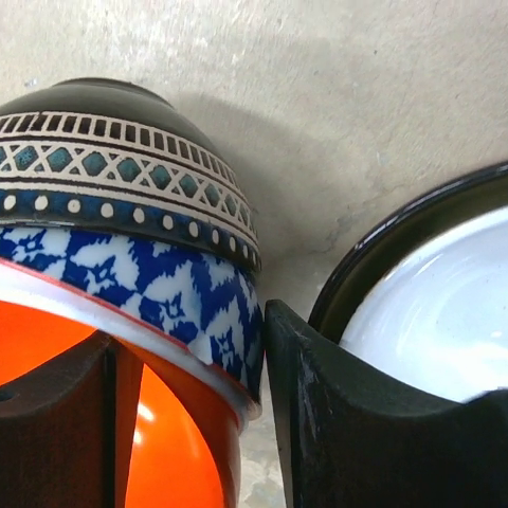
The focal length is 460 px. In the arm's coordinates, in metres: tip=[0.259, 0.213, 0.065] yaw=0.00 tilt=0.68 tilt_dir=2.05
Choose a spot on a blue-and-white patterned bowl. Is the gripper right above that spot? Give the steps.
Blue-and-white patterned bowl: pixel (173, 286)
Spot straight below the gripper: (251, 260)
Error right in the picture ≈ 0.007 m, ignoring height (the point only appears left of the landing spot because of the viewpoint)
Error up in the picture ≈ 0.022 m, ignoring height (the point only appears below the landing spot because of the viewpoint)
Picture right, in the arm's axes = (cos(yaw), sin(yaw)) = (cos(0.00), sin(0.00)) = (1.000, 0.000)
Picture up, in the arm's axes = (-sin(yaw), cos(yaw)) = (0.000, 1.000)
Move = error right · picture right + error up · picture up = 0.007 · (1.000, 0.000) + 0.022 · (0.000, 1.000) = (0.007, 0.022) m
Goal = tip + move = (0.259, 0.213) + (0.007, 0.022) = (0.266, 0.235) m
Length of the move = √(0.007² + 0.022²) = 0.023 m
Lined up (within 0.02 m)? 0.023 ≥ 0.02, so no
